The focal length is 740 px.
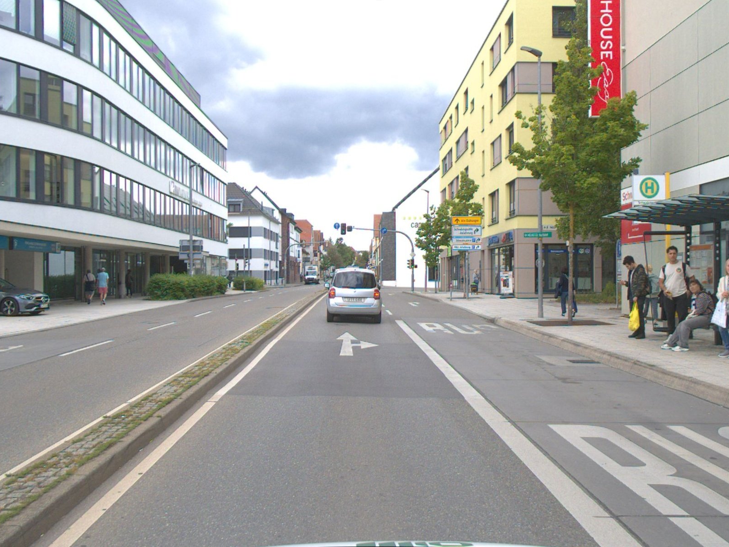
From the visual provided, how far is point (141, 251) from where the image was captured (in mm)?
47502

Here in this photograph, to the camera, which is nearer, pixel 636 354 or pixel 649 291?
pixel 636 354

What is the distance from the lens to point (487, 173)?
47.8m

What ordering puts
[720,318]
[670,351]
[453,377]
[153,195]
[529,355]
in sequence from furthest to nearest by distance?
[153,195] → [529,355] → [670,351] → [720,318] → [453,377]

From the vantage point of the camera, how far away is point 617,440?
6850 mm

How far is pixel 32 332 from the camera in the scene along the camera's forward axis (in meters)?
20.6

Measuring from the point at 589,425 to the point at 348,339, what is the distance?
30.9 feet

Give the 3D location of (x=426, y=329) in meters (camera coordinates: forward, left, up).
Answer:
(19.82, -1.67, -1.44)

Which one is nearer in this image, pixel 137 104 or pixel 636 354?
pixel 636 354

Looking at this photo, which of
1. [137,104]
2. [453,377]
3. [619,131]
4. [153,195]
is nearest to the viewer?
[453,377]

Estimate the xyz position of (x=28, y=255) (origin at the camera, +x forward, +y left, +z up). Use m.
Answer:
(34.67, 15.69, 0.78)

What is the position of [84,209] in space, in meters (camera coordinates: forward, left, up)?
(38.24, 14.44, 3.15)

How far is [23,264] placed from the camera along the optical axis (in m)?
34.7

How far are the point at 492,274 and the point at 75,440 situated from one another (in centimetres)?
4259

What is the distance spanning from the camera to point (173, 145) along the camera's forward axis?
5556 cm

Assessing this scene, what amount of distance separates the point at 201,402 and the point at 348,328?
11.4m

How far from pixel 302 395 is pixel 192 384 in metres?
1.34

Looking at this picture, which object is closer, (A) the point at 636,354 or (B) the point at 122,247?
(A) the point at 636,354

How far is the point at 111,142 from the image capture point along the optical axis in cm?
4185

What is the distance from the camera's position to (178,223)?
5800 centimetres

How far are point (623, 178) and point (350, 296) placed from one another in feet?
26.7

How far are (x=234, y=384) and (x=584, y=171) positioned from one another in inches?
531

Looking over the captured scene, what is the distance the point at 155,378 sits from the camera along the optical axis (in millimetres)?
10626
